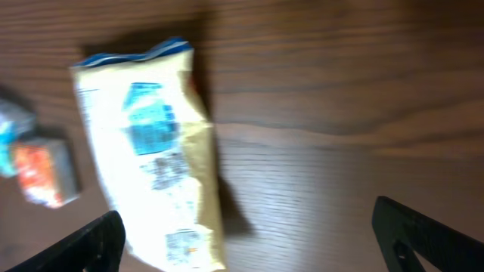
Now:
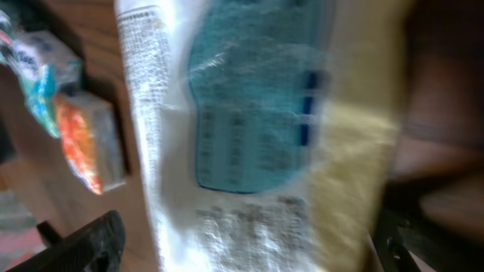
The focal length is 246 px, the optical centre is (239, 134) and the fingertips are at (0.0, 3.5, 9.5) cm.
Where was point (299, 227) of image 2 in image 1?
[182, 164]
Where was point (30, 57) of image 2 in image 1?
out of view
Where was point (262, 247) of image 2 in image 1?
[168, 176]
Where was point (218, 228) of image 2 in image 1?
[148, 172]
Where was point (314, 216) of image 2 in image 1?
[186, 158]
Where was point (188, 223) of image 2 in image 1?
[135, 173]
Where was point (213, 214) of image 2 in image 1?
[145, 166]
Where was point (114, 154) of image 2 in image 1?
[69, 176]
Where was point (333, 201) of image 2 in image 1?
[192, 151]
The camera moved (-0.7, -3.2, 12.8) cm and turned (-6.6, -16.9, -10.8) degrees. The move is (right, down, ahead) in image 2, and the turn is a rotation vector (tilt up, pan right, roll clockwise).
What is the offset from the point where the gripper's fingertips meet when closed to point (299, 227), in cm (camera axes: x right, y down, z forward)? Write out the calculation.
Match in image 1: (182, 164)
Lens distortion: small
Without the rotation = (182, 164) rotated by (6.6, 16.9, 10.8) degrees = (254, 131)
Shift in y = 131 − 227 = -96 px
Pixels from centre = 131 − 134 = -3 px
Depth = (focal length × move down − pixels from centre × move ahead) ÷ shift = (246 × (-3.2) − (-3) × 12.8) ÷ (-96) = (-787.2 − (-38.4)) ÷ (-96) = -748.8 ÷ (-96) = 7.8 cm
Right of the camera = (x − centre x) × depth ÷ focal length = (299 − 239) × 7.8 ÷ 246 = 1.9 cm
Down from the camera = (y − centre y) × depth ÷ focal length = (227 − 134) × 7.8 ÷ 246 = 2.9 cm
Offset = (right, down, depth) − fingertips = (1.9, 2.9, 7.8) − (0.0, 3.5, 9.5) = (1.9, -0.6, -1.7) cm
If I closed now, would that point be between the fingertips? maybe
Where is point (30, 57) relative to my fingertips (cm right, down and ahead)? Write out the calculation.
Match in image 1: out of view, so can't triangulate
Depth ≈ 18.1 cm
Right of the camera ≈ -15.6 cm
Down from the camera ≈ -5.7 cm
Offset = (right, down, depth) − fingertips = (-15.6, -5.7, 18.1) − (0.0, 3.5, 9.5) = (-15.6, -9.2, 8.6) cm
If I closed now, would that point be between the fingertips? no
